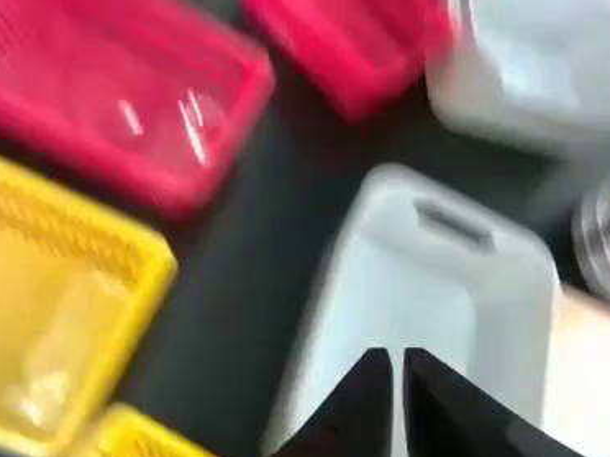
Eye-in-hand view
**Question:** Does the left half of the photo contain less or more of the yellow basket near (2, 282) than the right half?
**Answer:** more

**Question:** If you cut the photo in half but wanted to keep the yellow basket near (2, 282), which half would you keep, right or left?
**Answer:** left

